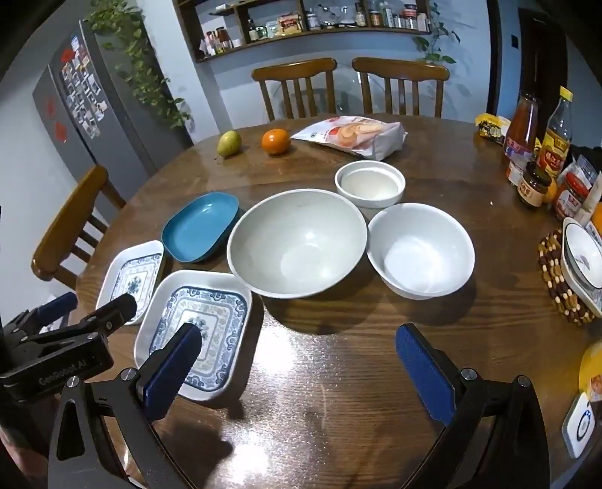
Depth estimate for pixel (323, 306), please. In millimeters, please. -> 241 millimeters
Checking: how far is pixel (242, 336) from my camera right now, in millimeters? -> 233 millimeters
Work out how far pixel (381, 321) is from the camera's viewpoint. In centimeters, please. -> 21.7 centimeters
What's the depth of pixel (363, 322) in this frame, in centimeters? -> 22.1 centimeters
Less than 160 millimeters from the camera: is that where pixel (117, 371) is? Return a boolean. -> False
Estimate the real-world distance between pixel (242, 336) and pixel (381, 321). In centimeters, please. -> 14.6 centimeters
